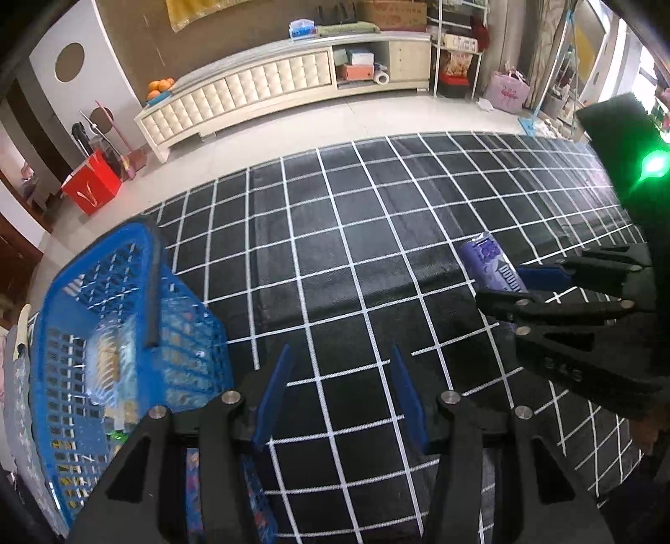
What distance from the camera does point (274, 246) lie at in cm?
25.5

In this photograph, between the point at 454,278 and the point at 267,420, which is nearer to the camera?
the point at 267,420

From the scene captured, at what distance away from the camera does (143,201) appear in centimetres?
104.1

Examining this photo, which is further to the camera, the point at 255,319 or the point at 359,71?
the point at 359,71

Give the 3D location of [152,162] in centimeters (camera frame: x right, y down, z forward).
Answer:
(-124.2, -79.2, 122.9)

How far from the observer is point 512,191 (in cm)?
26.4

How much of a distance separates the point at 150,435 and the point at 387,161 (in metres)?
0.340

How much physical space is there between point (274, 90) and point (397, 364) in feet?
4.824

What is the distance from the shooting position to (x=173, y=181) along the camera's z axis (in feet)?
3.484

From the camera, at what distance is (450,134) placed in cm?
32.4

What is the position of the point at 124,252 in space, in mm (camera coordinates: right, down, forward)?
(-148, -20, 131)

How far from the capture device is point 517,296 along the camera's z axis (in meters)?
0.134

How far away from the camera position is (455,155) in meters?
0.300

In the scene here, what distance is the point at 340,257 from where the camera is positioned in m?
0.242

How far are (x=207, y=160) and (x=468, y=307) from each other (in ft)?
4.440

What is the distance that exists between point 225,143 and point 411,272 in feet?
4.404

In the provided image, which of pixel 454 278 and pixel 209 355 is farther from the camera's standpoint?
pixel 454 278

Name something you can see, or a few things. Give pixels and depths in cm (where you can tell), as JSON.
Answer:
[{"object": "basket", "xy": [63, 318]}, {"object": "red box", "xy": [90, 188]}, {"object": "long cream cabinet", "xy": [259, 87], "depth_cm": 101.4}, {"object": "purple pack", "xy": [487, 259], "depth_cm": 17.1}]
